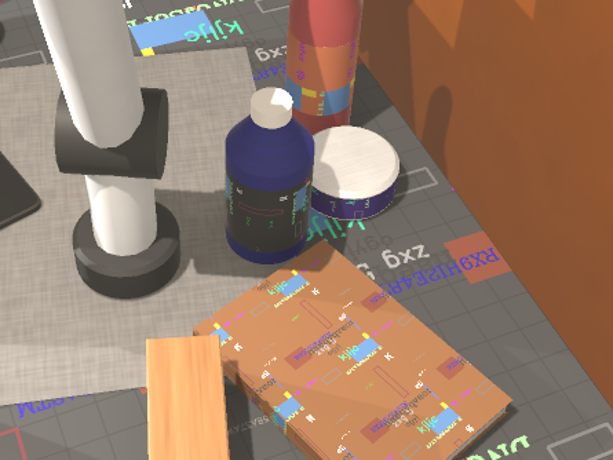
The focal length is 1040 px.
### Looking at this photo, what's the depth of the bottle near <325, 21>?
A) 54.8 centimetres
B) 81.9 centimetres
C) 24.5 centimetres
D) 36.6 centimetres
B

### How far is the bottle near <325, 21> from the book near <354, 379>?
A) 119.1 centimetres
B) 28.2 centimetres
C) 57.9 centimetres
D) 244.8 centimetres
B

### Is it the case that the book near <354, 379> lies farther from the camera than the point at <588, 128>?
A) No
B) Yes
A

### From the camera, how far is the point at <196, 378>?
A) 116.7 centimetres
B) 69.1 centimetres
B

